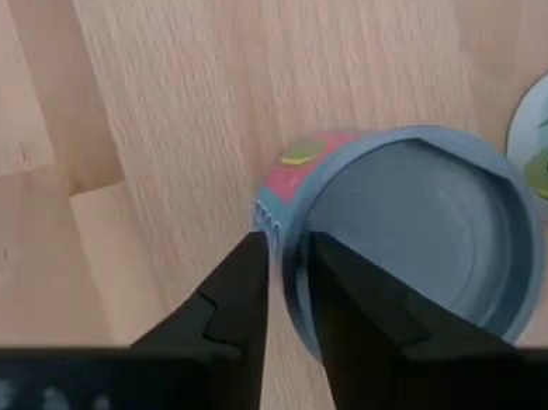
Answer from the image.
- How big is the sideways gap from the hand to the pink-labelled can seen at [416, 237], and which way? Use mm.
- right 35 mm
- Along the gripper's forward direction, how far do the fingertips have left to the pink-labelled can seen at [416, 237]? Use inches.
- 0.6 in
